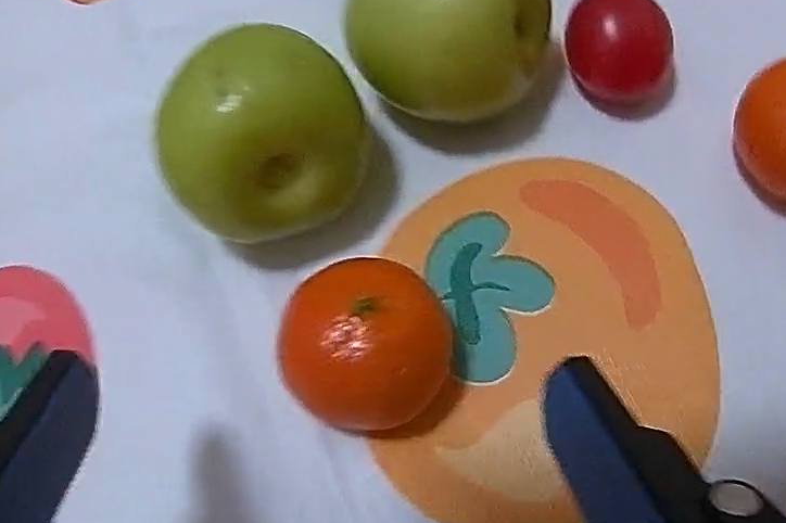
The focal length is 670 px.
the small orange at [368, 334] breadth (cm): 3.6
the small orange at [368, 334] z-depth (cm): 12.7
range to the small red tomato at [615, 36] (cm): 16.1
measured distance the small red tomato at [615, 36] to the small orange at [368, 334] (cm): 10.1
